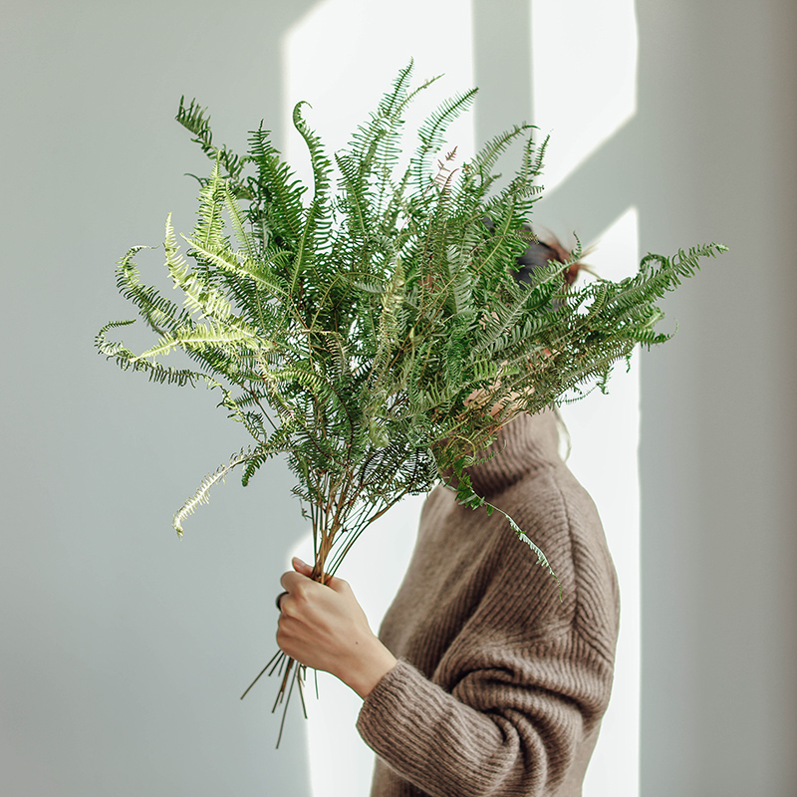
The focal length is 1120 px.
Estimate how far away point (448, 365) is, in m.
0.958
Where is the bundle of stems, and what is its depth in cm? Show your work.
Location: (376, 316)
Edges: (102, 331), (719, 251)
Span in the image = √((719 - 102)² + (331 - 251)²) = 622 px
Physical span ≈ 54.0 cm
Depth = focal length · physical span / span in the image = 1120 · 54.0 / 622 = 97.2 cm
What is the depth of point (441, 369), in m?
0.971
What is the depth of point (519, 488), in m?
1.226
